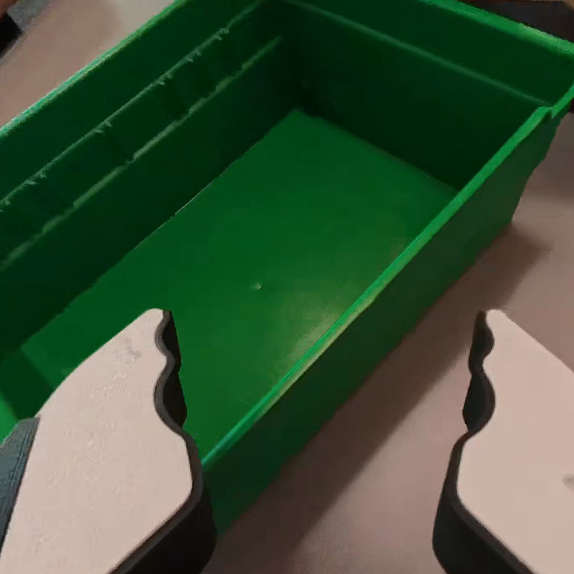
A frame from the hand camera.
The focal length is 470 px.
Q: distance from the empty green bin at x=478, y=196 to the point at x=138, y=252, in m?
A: Somewhere around 0.230 m.
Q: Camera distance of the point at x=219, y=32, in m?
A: The depth is 0.308 m.
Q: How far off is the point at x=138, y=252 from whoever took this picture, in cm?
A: The depth is 33.3 cm.
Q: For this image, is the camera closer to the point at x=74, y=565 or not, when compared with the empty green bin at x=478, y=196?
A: yes
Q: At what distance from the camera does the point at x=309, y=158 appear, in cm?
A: Depth: 34.1 cm.
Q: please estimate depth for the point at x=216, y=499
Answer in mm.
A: The depth is 176 mm.
